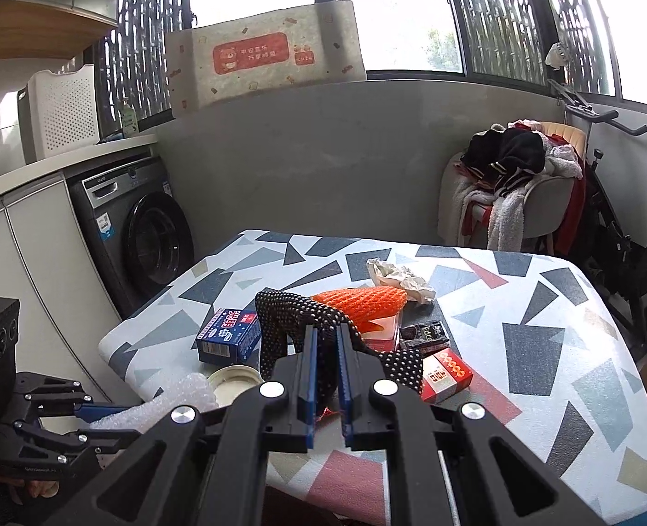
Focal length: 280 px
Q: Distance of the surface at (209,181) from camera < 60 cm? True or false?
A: False.
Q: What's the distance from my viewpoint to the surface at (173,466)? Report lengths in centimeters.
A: 4.6 cm.
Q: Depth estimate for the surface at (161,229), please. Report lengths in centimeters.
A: 114.6 cm.
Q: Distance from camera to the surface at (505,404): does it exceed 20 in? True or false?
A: False.
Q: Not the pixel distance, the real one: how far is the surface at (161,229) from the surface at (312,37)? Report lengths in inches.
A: 46.3 in.
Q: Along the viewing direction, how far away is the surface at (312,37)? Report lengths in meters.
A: 1.074 m.
